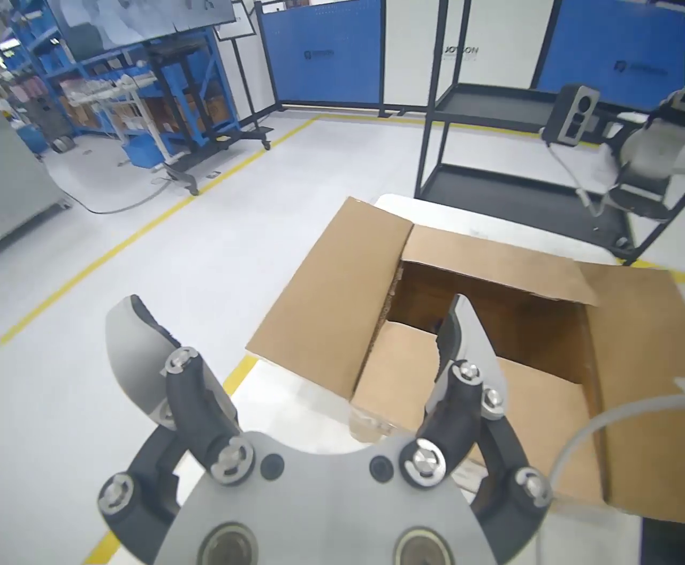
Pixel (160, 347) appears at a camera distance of 8.2 cm.
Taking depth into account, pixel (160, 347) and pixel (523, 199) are 132.2 cm apart.
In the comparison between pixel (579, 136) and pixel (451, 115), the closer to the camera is pixel (579, 136).
